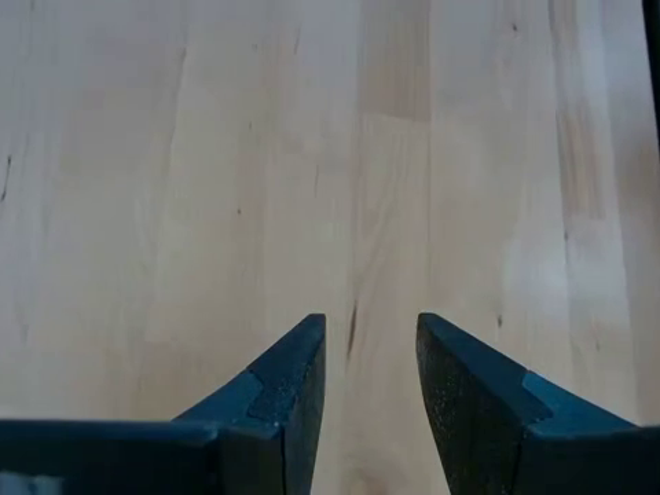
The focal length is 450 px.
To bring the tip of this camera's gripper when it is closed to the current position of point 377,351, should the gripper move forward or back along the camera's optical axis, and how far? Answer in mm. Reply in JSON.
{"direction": "forward", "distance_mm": 113}

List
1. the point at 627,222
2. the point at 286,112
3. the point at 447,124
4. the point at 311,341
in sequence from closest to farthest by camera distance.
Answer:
1. the point at 311,341
2. the point at 286,112
3. the point at 447,124
4. the point at 627,222

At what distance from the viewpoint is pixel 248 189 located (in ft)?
0.724

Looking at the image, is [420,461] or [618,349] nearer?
[420,461]

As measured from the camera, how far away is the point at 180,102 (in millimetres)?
220

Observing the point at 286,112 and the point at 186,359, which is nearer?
the point at 186,359

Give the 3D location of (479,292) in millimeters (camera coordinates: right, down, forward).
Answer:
(83, 25, 248)

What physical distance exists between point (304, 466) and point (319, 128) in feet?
0.633

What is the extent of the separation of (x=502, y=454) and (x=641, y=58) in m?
0.385

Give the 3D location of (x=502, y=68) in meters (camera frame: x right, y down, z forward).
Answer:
(0.112, -0.117, 0.290)

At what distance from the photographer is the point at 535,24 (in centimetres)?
30.9

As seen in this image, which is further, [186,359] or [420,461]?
[420,461]

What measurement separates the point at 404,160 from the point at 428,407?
0.178 metres

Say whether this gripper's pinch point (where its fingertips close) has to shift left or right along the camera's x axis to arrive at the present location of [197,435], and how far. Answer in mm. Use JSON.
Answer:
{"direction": "left", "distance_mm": 20}

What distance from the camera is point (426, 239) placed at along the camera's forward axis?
0.803ft

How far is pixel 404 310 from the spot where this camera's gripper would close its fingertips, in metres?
0.127

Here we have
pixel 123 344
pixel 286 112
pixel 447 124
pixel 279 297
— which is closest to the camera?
pixel 123 344

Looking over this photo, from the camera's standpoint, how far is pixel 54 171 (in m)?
0.196

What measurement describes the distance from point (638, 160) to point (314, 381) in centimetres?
32.8

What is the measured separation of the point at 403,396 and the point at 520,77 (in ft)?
0.717

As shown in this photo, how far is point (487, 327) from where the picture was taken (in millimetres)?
244

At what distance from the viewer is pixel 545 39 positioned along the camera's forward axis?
1.010ft

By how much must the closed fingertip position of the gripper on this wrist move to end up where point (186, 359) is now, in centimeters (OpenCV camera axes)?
(-7.3, 2.9, 8.6)

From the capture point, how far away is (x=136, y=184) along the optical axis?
205 millimetres

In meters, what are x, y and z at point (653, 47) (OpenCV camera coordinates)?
(0.251, -0.155, 0.344)

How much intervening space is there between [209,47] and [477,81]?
164 millimetres

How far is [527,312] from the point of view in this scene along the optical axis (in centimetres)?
25.4
